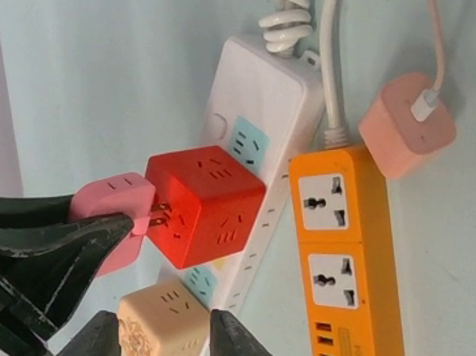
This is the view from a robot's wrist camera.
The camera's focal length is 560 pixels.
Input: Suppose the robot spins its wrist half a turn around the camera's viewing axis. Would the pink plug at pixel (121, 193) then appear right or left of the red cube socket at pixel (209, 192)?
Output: Right.
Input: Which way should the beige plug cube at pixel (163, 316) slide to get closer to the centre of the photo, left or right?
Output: Right.
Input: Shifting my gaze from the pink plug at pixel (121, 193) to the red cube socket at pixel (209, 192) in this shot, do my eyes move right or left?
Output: Right.
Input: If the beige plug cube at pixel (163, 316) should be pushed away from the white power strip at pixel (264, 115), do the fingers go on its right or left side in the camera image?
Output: Right.
